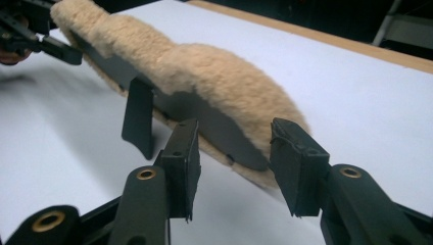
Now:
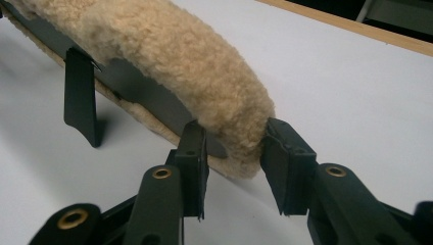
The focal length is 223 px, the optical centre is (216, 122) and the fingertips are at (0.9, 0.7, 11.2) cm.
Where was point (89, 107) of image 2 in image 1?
[146, 127]
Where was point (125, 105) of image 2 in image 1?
[171, 124]
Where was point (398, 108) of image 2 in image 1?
[419, 128]
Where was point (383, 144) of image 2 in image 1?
[406, 161]
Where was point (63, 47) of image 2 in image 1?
[128, 78]
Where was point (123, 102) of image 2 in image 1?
[170, 121]
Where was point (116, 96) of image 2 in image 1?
[164, 116]
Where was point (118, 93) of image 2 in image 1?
[167, 114]
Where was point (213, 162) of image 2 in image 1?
[253, 175]
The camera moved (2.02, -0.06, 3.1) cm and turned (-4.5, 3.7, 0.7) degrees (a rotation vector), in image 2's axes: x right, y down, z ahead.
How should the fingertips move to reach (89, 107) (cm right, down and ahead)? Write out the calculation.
Same point in image 1: (146, 127)
Lens distortion: small
With the camera's turn undone = (146, 127) rotated by (4.5, -3.7, -0.7) degrees = (130, 110)
Parallax in x = 130 − 89 = 41 px
Pixels from centre = 130 − 216 = -86 px
Depth = (focal length × move right − pixels from centre × move ahead) / parallax = (223 × 2.02 − (-86) × 3.1) / 41 = (450.46 − (-266.6)) / 41 = 717.06 / 41 = 17.5 cm
Right of the camera = (x − centre x) × depth / focal length = (89 − 216) × 17.5 / 223 = -10.0 cm
Down from the camera = (y − centre y) × depth / focal length = (107 − 122) × 17.5 / 223 = -1.2 cm
From the fingertips = (right, down, depth) − fingertips = (-10.0, -1.2, 17.5) − (0.9, 0.7, 11.2) = (-10.9, -1.9, 6.3) cm
If I closed now, would that point be between the fingertips? no
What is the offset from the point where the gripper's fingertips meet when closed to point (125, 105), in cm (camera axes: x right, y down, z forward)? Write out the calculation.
Same point in image 1: (171, 124)
Lens distortion: small
With the camera's turn undone = (171, 124) rotated by (4.5, -3.7, -0.7) degrees = (156, 107)
Parallax in x = 156 − 125 = 31 px
Pixels from centre = 156 − 216 = -60 px
Depth = (focal length × move right − pixels from centre × move ahead) / parallax = (223 × 2.02 − (-60) × 3.1) / 31 = (450.46 − (-186)) / 31 = 636.46 / 31 = 20.5 cm
Right of the camera = (x − centre x) × depth / focal length = (125 − 216) × 20.5 / 223 = -8.4 cm
Down from the camera = (y − centre y) × depth / focal length = (105 − 122) × 20.5 / 223 = -1.6 cm
From the fingertips = (right, down, depth) − fingertips = (-8.4, -1.6, 20.5) − (0.9, 0.7, 11.2) = (-9.3, -2.3, 9.3) cm
If I closed now, would that point be between the fingertips? no
